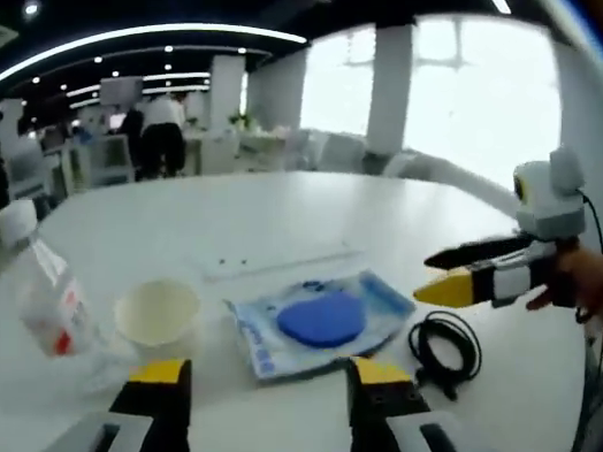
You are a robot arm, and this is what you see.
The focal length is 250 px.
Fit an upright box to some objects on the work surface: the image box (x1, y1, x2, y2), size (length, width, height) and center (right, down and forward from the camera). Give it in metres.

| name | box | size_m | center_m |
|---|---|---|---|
| wet wipes pack | [226, 270, 415, 380] | [0.208, 0.124, 0.020] | [0.032, 0.102, 0.269] |

